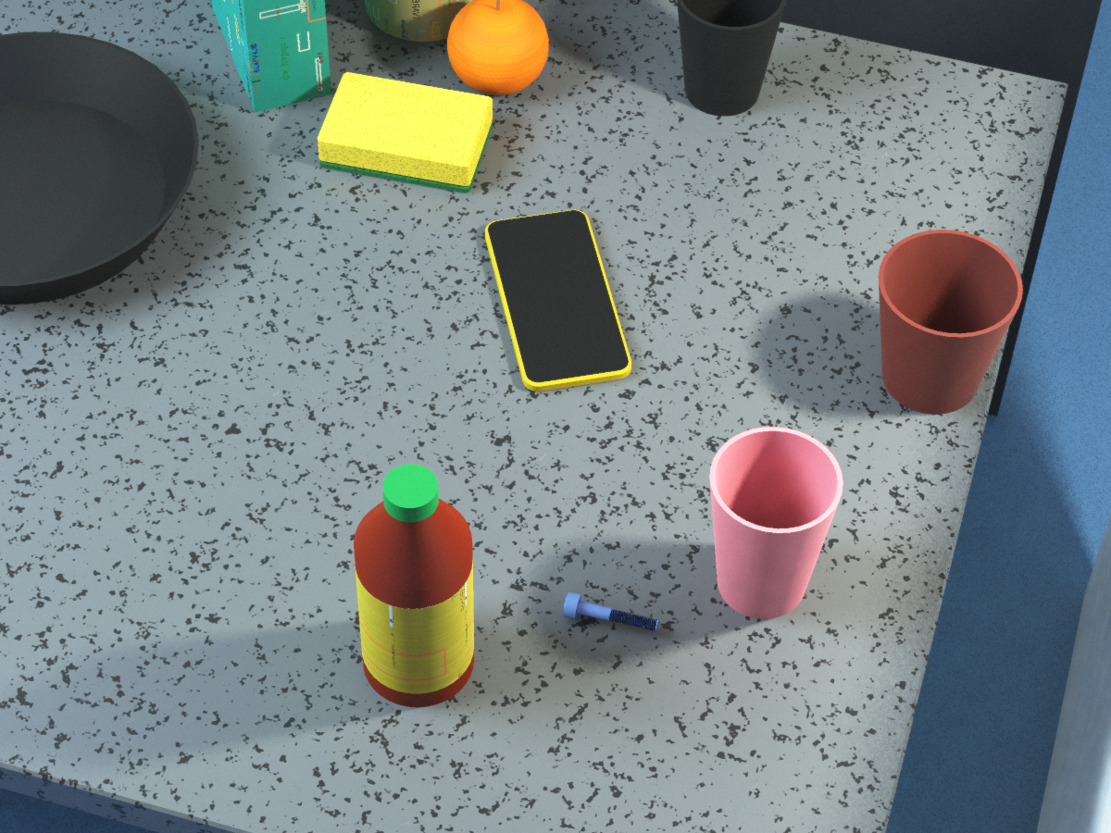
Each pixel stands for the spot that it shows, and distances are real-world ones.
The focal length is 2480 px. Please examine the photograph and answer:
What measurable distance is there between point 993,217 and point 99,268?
60.9 centimetres

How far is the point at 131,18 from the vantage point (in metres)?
1.821

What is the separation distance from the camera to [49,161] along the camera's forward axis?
5.654ft

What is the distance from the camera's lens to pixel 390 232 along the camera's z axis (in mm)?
1692

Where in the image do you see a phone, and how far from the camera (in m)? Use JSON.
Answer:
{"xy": [556, 301], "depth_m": 1.645}

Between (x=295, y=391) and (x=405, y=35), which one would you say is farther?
(x=405, y=35)

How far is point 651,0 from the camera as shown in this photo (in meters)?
1.844

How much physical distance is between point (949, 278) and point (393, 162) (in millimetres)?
391

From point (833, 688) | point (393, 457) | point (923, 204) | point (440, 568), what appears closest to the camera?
point (440, 568)

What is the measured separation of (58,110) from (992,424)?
102.3 centimetres

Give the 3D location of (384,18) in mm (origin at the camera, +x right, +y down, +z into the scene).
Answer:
(-124, -289, 1797)

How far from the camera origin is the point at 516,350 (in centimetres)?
162.0

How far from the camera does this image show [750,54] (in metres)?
1.714

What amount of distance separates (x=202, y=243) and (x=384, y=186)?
5.26 inches

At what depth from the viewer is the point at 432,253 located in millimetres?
1681

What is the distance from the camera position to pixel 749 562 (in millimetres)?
1446

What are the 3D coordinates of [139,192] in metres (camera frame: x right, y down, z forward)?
(-0.287, -0.155, 1.707)

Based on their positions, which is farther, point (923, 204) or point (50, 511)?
point (923, 204)
